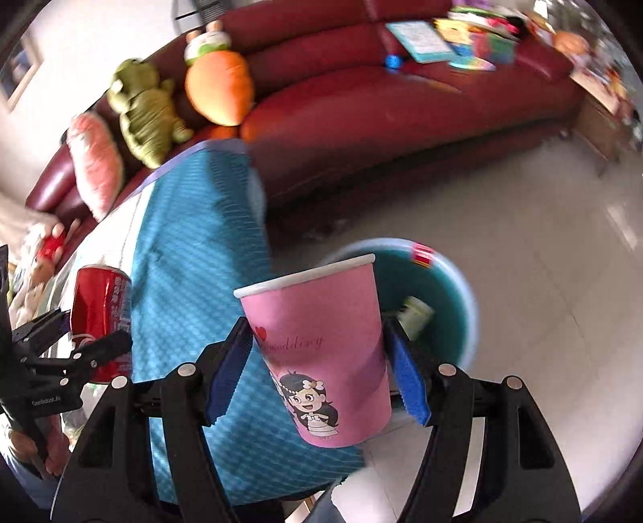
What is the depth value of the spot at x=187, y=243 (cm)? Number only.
33.9

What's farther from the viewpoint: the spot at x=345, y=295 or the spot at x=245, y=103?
spot at x=245, y=103

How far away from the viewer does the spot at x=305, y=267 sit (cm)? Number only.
83.2

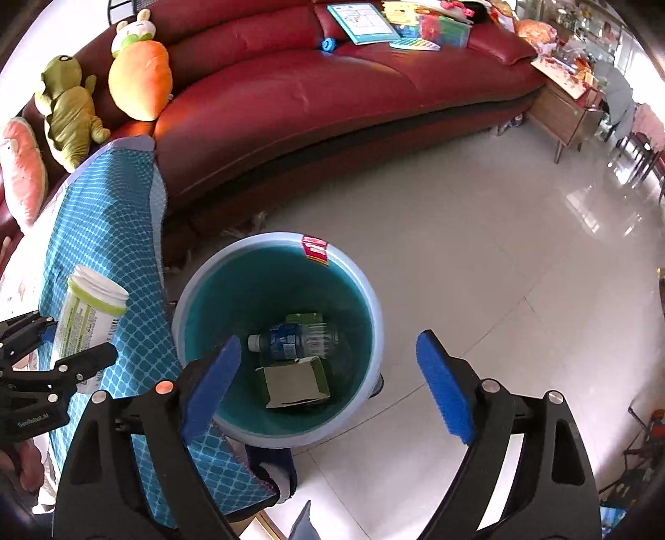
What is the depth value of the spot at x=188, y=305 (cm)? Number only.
26.0

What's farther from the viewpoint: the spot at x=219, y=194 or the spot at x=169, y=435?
spot at x=219, y=194

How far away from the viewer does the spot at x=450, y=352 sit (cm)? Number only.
59.8

